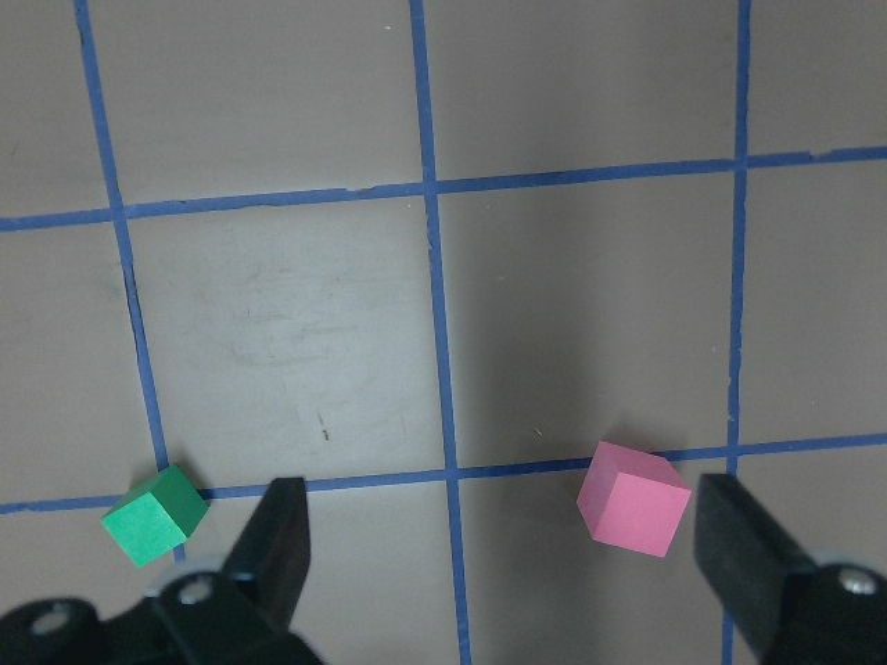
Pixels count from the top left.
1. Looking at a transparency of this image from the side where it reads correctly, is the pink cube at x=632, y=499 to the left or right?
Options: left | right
right
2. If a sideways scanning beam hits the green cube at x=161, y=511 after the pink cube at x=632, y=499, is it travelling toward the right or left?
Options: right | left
left
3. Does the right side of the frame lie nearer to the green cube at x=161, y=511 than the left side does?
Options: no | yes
no
